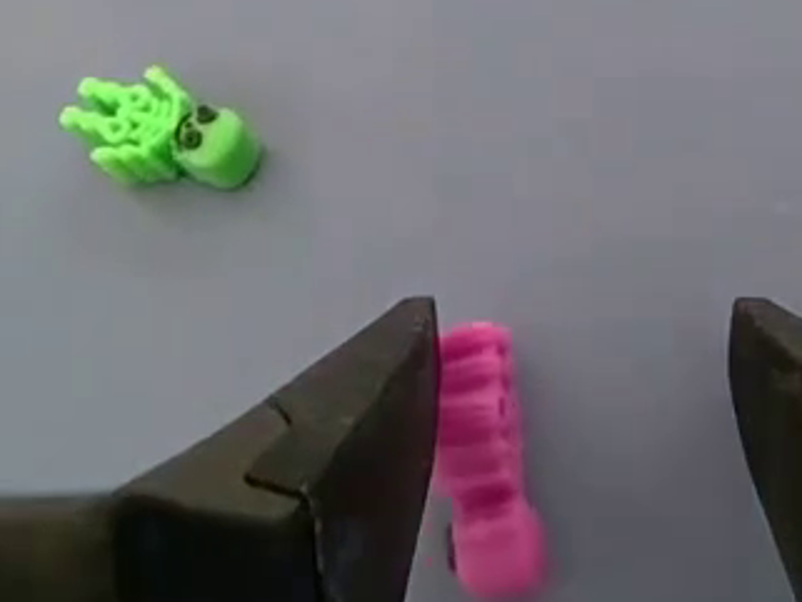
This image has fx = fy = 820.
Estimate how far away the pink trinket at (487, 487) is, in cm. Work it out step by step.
Real size ~ 3.6 cm
Edge pixels: (459, 326), (507, 599)
Size in pixels = sqrt((507 - 459)**2 + (599 - 326)**2) = 277 px
Distance from the camera = focal length * real size / size in pixels = 820 * 3.6 / 277 = 10.7 cm
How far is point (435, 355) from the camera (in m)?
0.097
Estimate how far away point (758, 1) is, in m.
0.138
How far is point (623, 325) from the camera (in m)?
0.119
